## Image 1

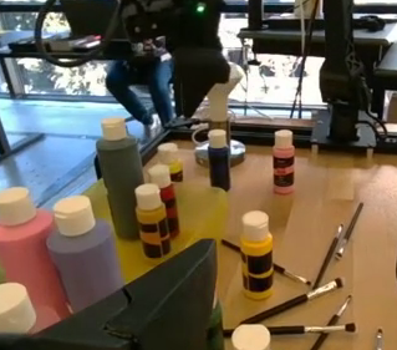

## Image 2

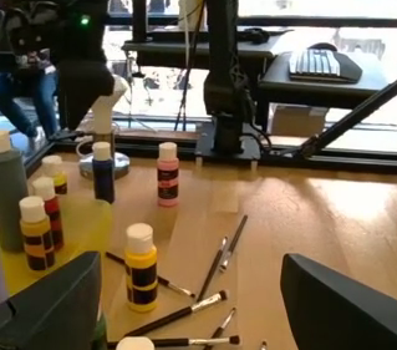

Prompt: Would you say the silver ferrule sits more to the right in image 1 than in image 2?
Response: yes

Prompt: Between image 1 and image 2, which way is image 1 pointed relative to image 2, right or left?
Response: left

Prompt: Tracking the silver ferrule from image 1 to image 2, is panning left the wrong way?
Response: no

